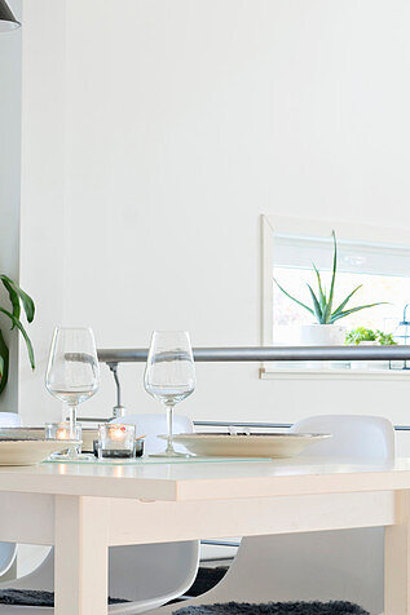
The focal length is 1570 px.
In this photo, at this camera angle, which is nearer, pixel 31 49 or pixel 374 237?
pixel 31 49

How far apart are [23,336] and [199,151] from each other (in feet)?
3.96

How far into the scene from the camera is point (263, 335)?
19.1 ft

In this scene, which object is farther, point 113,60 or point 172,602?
point 113,60

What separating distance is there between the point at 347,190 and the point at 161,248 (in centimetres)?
109

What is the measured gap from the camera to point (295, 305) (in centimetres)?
618

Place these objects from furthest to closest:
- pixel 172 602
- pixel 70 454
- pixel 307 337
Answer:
pixel 307 337, pixel 172 602, pixel 70 454

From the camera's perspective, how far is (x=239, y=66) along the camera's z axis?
5829 mm

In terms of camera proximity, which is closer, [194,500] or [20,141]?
[194,500]

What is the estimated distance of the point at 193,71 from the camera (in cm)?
565

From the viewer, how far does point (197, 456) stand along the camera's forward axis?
8.43 feet

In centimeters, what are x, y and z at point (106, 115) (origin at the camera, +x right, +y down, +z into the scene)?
(-33, -65, 530)

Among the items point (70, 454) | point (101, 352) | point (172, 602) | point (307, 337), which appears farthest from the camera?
point (307, 337)

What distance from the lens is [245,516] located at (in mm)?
2369

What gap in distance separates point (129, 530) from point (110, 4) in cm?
337

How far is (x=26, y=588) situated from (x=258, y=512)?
1126mm

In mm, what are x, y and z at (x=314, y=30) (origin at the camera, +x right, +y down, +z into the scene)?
(430, -1084, 6134)

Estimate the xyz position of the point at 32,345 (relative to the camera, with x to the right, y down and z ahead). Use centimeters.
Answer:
(-54, 12, 489)

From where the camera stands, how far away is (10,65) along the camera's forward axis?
4930 mm

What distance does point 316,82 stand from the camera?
615 centimetres

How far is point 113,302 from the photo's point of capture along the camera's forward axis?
5.31 meters

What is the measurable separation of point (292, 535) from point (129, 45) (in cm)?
257

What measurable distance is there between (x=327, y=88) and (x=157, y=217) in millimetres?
1119
